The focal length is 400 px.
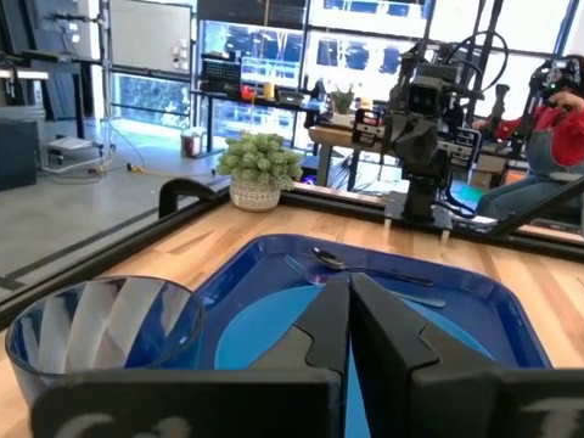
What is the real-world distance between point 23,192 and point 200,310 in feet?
9.474

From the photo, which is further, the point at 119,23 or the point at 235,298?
the point at 119,23

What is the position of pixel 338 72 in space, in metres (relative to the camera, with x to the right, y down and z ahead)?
(0.437, -1.356, 3.639)

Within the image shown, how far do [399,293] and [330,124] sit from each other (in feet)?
5.849

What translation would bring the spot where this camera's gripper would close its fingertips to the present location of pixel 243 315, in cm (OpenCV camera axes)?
(-6.4, 7.9, 29.8)

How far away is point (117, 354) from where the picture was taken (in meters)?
0.253

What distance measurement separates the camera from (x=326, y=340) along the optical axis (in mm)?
67

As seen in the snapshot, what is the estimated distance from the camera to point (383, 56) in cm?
351.4

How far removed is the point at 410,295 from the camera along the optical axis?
0.490 metres

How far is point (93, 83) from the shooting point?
12.389 feet

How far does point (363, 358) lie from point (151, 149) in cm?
421.7

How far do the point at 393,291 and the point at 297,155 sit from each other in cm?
32.9

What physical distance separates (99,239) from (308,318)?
2249 mm

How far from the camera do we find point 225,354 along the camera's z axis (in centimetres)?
35.1

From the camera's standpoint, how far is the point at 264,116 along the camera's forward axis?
3.818m

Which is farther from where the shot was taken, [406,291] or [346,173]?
[346,173]

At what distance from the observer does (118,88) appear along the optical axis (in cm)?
417.2

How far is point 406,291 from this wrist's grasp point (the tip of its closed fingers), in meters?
0.419

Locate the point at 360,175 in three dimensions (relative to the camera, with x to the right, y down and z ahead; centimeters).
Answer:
(54.6, -34.0, 310.2)

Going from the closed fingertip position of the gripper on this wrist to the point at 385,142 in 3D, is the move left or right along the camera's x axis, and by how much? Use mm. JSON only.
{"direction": "right", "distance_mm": 127}

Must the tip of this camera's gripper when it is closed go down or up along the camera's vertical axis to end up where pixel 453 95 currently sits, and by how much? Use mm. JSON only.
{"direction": "up", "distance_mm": 202}

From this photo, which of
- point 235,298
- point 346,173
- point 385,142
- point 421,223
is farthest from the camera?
point 346,173

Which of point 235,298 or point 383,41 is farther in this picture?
point 383,41

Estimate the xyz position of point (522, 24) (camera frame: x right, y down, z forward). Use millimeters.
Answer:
(2043, -1719, 3380)

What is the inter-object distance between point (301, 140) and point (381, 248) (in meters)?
3.184

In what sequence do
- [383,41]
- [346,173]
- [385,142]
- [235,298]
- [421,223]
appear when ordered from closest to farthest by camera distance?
[235,298]
[385,142]
[421,223]
[346,173]
[383,41]

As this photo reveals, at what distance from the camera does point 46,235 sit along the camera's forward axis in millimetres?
2045
